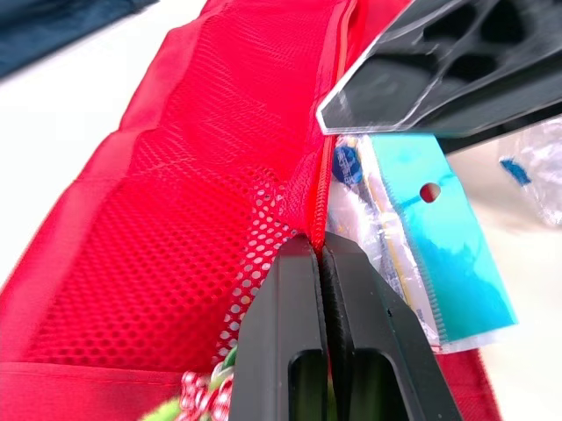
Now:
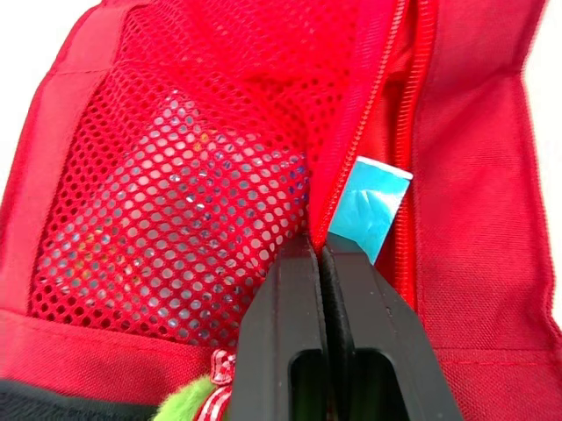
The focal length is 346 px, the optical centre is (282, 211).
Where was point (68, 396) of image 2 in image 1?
out of view
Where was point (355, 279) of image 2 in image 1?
on the gripper
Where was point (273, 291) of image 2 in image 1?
on the gripper
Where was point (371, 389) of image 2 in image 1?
on the gripper
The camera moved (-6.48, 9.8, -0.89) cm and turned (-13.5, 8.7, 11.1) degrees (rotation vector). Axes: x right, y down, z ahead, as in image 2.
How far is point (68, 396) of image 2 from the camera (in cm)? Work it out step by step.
Match in image 1: out of view, so can't triangulate
Depth by eye ≈ 9.0 cm
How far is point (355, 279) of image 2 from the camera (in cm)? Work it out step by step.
Match in image 1: it moves with the camera, so can't triangulate
Depth by eye ≈ 6.8 cm
